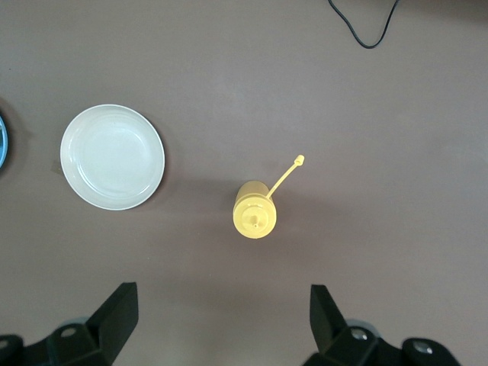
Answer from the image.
Q: Let me know whether the cream-white plate at (112, 152) exceeds 30 centimeters in width.
A: No.
Q: Between the blue plate at (4, 141) and the cream-white plate at (112, 152), what's the distance? I need it in cm. A rough figure will do.
A: Estimated: 21 centimeters.
